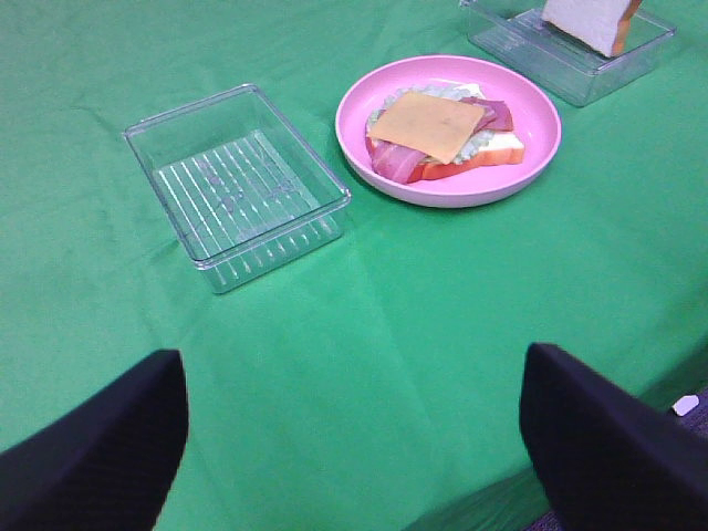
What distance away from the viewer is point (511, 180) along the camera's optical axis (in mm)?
500

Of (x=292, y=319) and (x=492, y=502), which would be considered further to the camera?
(x=292, y=319)

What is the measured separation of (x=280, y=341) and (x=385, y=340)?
0.078m

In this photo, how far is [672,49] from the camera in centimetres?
64.0

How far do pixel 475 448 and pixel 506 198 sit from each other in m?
0.231

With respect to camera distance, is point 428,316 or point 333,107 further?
point 333,107

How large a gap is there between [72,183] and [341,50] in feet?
1.109

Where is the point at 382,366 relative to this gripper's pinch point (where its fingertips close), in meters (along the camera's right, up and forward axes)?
(0.022, -0.058, 0.270)

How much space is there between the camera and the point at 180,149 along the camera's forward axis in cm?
53.6

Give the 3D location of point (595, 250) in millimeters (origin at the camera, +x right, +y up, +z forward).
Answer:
(201, -8, 452)

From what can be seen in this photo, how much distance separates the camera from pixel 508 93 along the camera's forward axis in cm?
56.0

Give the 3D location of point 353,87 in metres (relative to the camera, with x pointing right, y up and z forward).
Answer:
(0.002, 0.156, 0.555)

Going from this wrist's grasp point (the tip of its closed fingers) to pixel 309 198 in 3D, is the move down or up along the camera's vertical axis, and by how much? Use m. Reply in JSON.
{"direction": "up", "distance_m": 0.071}

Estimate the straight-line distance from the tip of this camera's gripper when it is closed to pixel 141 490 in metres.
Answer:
0.046

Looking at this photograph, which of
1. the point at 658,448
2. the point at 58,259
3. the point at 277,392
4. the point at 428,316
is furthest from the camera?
the point at 58,259

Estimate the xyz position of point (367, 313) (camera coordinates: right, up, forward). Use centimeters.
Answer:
(1.2, -5.6, 42.0)

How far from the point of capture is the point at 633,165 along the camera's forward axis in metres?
0.516

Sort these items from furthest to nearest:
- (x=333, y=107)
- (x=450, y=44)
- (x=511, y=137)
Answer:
(x=450, y=44), (x=333, y=107), (x=511, y=137)

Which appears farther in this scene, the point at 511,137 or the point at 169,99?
the point at 169,99

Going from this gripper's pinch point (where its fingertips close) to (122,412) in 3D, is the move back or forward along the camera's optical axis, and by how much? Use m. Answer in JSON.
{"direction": "back", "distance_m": 0.031}

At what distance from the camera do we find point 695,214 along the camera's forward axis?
1.559ft

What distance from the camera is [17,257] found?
468 mm

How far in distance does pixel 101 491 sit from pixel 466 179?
456 mm

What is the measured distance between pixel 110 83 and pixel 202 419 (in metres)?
0.438

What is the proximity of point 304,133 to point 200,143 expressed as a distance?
104mm

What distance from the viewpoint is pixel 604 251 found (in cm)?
45.1

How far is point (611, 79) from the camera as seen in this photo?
568 millimetres
